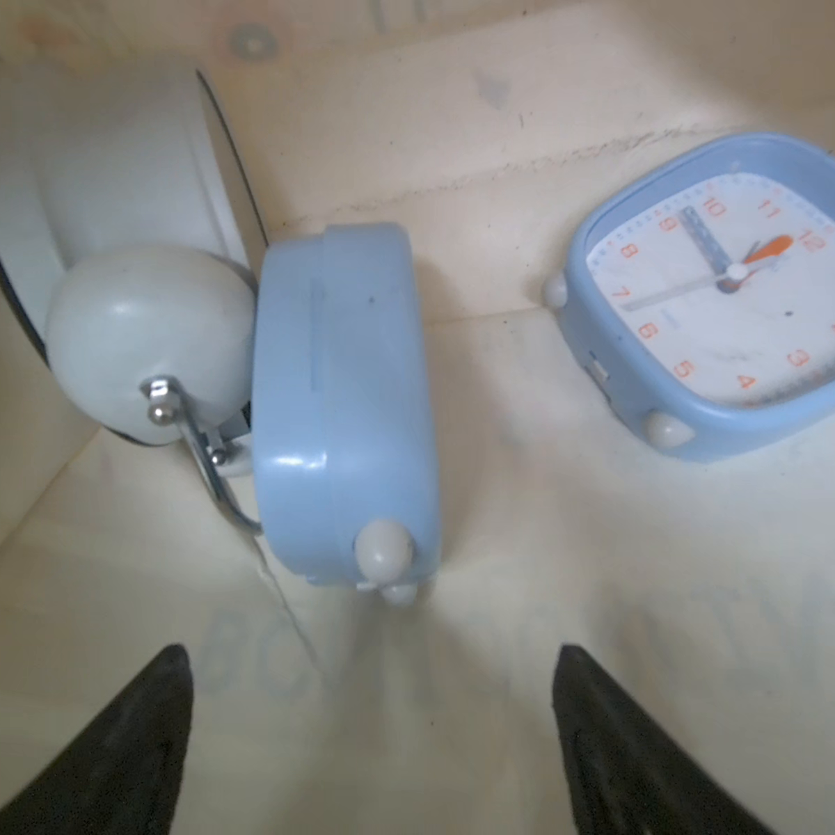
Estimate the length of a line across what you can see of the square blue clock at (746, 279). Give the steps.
True size ≈ 9.0 cm
Endpoints: (671, 162), (831, 411)
Size in pixels = √((831 - 671)² + (411 - 162)²) = 296 px
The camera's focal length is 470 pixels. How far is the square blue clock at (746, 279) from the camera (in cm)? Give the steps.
Depth = focal length · true size / size in pixels = 470 · 9.0 / 296 = 14.3 cm
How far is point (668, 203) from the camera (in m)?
0.166
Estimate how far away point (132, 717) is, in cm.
7.4
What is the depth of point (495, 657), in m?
0.149
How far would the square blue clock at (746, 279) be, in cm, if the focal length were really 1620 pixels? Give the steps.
Depth = focal length · true size / size in pixels = 1620 · 9.0 / 296 = 49.3 cm
